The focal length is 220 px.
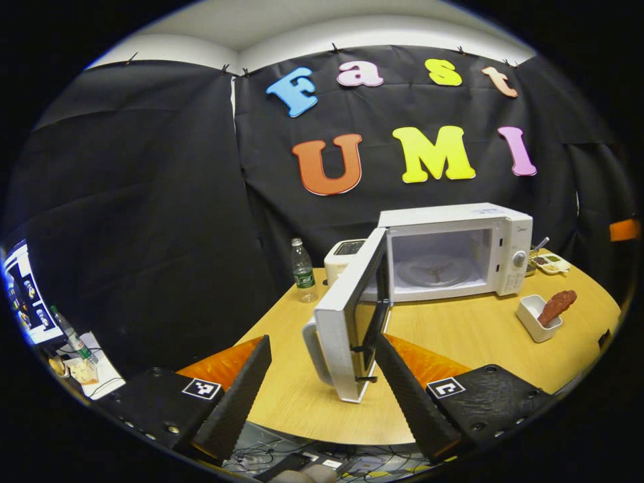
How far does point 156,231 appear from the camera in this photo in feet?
2.03

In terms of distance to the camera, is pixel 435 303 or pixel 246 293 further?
pixel 246 293

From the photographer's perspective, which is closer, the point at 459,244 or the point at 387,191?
the point at 459,244

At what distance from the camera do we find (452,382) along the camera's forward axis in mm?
61

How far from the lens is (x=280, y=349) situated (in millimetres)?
410

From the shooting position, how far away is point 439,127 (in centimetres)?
70.5

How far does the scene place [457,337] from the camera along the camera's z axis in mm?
330

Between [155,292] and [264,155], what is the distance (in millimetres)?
791

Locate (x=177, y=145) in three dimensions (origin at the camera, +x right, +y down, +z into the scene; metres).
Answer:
(-0.578, -0.434, 0.629)

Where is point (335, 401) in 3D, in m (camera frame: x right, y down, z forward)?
(0.020, 0.294, 0.254)

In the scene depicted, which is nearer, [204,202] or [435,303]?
[435,303]

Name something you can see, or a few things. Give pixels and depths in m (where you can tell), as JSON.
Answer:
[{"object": "white microwave", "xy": [451, 244], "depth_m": 0.604}, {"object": "wooden table", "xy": [478, 335], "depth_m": 0.311}, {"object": "white toaster", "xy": [343, 251], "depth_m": 0.605}, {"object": "water bottle", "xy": [303, 272]}]

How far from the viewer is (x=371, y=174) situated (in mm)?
819

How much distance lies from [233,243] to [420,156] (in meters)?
0.89

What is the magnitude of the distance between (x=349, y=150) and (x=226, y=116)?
60.4cm

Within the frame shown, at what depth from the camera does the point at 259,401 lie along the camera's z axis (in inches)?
10.34

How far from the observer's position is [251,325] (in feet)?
2.98

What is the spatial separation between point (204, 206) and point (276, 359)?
680 mm
